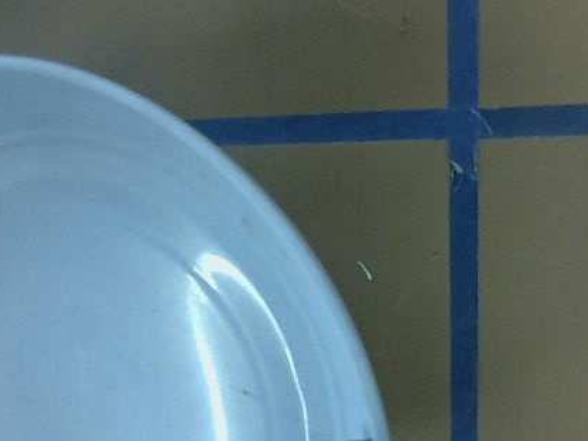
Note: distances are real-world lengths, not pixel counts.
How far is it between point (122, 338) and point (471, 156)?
0.126 meters

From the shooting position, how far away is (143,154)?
7.16 inches

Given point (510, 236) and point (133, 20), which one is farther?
point (133, 20)

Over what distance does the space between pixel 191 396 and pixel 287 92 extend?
0.107 metres

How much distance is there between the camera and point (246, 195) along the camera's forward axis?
17.5 cm

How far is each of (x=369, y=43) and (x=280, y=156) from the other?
0.050 m

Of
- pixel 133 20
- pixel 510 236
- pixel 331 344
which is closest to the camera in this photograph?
pixel 331 344

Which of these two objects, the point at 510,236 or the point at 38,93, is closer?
the point at 38,93

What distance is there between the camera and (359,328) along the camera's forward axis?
0.795 feet

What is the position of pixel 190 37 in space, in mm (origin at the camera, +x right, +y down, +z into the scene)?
(-36, -64, 237)

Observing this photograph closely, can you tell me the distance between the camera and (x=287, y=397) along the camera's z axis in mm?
186

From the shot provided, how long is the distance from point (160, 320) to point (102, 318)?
0.71 inches

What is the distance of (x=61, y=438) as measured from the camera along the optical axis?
0.208 m

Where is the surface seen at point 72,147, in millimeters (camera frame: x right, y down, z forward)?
(-61, -20, 187)

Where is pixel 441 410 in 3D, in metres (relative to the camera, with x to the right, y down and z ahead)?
(0.055, 0.071, 0.241)

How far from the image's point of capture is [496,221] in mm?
221

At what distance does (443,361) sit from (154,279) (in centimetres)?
11.0

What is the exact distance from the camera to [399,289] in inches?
9.26

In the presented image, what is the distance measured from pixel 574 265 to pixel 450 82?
0.244 ft

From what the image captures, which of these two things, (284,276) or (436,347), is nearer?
(284,276)

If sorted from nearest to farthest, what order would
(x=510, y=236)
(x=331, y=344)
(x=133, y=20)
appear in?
(x=331, y=344)
(x=510, y=236)
(x=133, y=20)

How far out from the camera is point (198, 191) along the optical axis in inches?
7.14

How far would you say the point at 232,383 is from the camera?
7.51 inches
